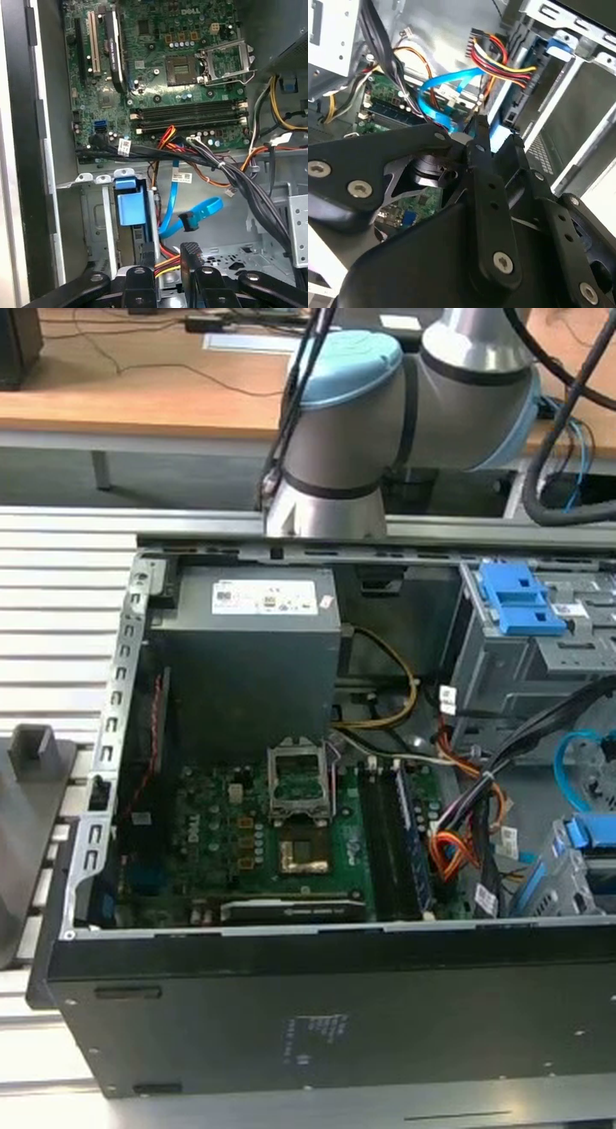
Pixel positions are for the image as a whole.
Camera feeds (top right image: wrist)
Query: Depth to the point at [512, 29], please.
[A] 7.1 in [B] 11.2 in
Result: B
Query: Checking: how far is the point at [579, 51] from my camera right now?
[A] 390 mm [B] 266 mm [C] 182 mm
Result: C
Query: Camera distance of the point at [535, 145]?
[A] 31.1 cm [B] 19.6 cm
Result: A
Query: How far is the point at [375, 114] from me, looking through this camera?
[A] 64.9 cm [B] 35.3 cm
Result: B
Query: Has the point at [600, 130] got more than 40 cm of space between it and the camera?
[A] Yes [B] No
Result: B
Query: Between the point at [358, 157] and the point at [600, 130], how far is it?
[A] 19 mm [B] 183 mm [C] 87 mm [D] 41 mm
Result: B
